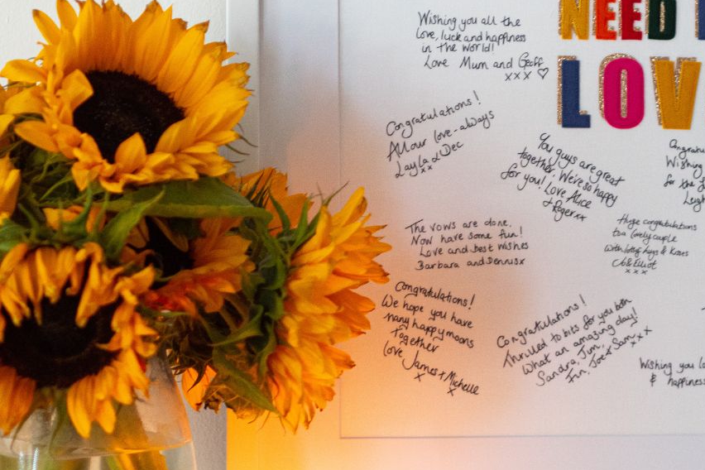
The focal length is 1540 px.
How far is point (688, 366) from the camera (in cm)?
95.4
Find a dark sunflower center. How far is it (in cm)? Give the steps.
Pixel: (124, 111)
Opposite edges: (75, 109), (182, 113)
Apparent size = √((182 - 75)² + (113 - 109)²) = 107 px
Physical size ≈ 5.7 cm
Distance from the camera = focal length · physical size / apparent size = 1540 · 5.7 / 107 = 82.0 cm
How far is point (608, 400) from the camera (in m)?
0.949
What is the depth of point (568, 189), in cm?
95.7
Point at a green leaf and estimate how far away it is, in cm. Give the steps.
Pixel: (189, 200)
Opposite edges: (112, 200), (269, 214)
Apparent size = √((269 - 112)² + (214 - 200)²) = 158 px
Physical size ≈ 8.3 cm
Distance from the camera = focal length · physical size / apparent size = 1540 · 8.3 / 158 = 80.9 cm
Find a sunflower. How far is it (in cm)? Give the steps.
Pixel: (323, 309)
Opposite edges: (287, 424), (360, 189)
Apparent size = √((360 - 287)² + (424 - 189)²) = 246 px
Physical size ≈ 13.2 cm
Distance from the camera = focal length · physical size / apparent size = 1540 · 13.2 / 246 = 82.6 cm
